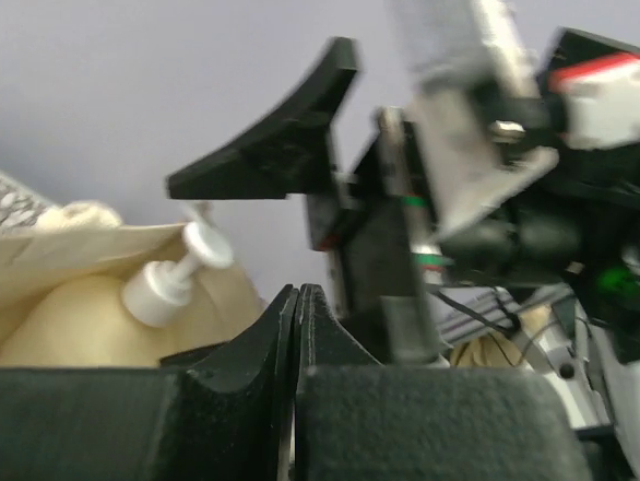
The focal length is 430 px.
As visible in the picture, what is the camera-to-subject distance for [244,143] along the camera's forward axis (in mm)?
212

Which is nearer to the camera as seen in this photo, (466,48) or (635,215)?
(466,48)

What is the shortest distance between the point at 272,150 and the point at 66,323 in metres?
0.130

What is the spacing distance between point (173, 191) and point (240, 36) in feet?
0.848

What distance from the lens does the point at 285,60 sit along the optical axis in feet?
1.425

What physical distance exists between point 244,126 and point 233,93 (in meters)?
0.039

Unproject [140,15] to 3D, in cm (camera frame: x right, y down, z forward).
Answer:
(-17.2, -21.5, 40.5)

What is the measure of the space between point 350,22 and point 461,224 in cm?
32.8

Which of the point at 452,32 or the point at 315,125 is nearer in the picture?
the point at 452,32

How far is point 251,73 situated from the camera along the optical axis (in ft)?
1.454

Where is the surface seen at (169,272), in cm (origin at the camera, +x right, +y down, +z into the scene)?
(-7.6, 1.6, 21.5)

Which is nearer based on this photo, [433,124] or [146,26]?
[433,124]

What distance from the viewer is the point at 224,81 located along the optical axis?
0.449 metres

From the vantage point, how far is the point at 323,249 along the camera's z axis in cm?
23.7

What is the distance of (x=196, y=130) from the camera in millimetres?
486

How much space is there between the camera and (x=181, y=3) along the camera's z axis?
39.9 centimetres

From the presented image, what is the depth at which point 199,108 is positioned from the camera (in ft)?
1.539

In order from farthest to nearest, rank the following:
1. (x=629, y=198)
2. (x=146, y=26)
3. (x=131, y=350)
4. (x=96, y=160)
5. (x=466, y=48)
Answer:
(x=96, y=160)
(x=146, y=26)
(x=131, y=350)
(x=629, y=198)
(x=466, y=48)

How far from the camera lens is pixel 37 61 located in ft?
1.420

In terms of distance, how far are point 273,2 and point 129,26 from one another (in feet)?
0.469

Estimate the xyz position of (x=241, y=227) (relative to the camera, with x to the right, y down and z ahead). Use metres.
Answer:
(-0.107, -0.017, 0.589)

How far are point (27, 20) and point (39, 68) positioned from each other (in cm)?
4.6

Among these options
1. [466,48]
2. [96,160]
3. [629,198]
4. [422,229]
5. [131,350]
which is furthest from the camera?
[96,160]
